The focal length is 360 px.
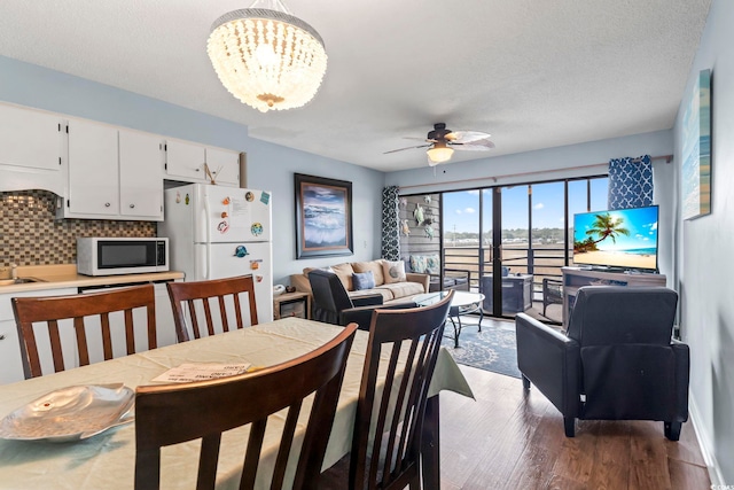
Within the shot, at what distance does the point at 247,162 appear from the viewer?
405cm

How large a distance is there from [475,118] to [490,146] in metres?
0.33

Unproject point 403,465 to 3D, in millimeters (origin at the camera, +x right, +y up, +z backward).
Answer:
(128, -777, -1255)

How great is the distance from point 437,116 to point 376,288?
2.50 metres

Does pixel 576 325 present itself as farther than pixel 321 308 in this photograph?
No

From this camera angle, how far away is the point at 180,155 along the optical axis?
11.0ft

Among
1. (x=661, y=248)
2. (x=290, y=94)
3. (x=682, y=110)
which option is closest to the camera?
(x=290, y=94)

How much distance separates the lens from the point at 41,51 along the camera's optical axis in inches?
93.5

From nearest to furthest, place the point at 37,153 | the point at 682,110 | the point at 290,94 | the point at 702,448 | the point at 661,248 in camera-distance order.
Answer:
the point at 290,94
the point at 702,448
the point at 37,153
the point at 682,110
the point at 661,248

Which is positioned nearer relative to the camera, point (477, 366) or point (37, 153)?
point (37, 153)

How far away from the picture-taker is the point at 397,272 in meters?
5.66

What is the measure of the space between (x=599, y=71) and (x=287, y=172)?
3.53 meters

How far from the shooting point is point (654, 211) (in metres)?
3.62

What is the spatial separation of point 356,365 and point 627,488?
62.0 inches

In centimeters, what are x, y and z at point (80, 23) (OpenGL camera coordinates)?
(-167, 129, -207)

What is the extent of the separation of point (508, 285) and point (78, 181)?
5183 millimetres

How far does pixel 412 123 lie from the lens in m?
3.80

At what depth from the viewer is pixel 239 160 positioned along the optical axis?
386 cm

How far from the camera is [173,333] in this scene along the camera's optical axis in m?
2.97

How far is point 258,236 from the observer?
346 cm

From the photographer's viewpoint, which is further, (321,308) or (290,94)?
(321,308)

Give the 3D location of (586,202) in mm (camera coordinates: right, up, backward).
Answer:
(2913, 563, -4715)

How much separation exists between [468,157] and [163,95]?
399 centimetres
